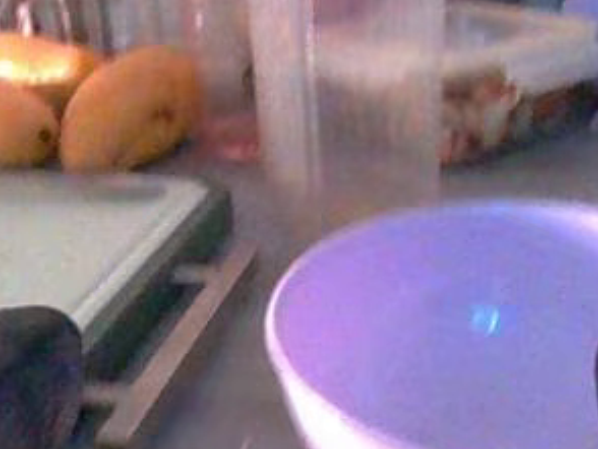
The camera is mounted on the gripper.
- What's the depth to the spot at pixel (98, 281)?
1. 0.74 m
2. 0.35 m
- 2.
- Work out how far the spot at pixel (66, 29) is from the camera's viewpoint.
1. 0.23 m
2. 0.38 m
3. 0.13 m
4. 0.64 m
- 4.
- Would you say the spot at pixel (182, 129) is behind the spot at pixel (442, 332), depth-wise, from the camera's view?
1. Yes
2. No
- 1.
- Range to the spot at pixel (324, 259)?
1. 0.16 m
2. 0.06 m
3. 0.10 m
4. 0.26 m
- 4.
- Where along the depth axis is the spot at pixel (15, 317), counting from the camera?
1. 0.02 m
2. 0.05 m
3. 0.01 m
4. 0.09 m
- 4.
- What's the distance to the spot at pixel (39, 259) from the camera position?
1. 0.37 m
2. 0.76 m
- 1.
